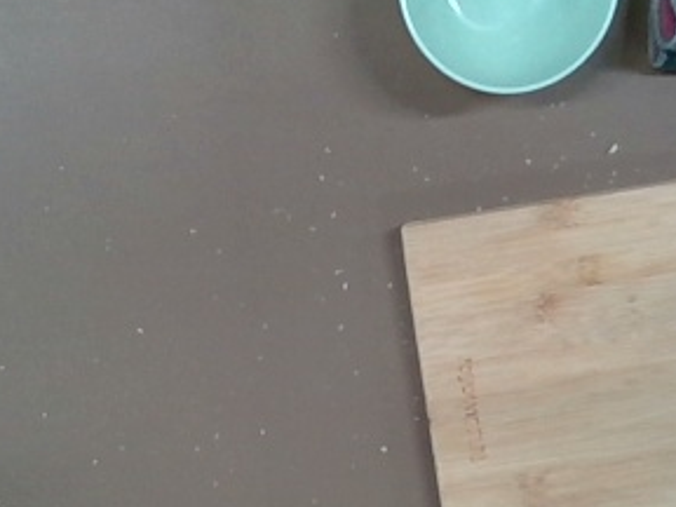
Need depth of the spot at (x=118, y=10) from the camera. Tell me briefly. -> The camera depth at the spot at (x=118, y=10) is 54.0 centimeters.
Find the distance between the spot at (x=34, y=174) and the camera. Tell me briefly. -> The depth of the spot at (x=34, y=174) is 55.5 centimeters.
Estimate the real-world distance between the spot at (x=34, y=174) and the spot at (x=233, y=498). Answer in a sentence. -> Taking depth into account, the spot at (x=34, y=174) and the spot at (x=233, y=498) are 24.0 centimeters apart.
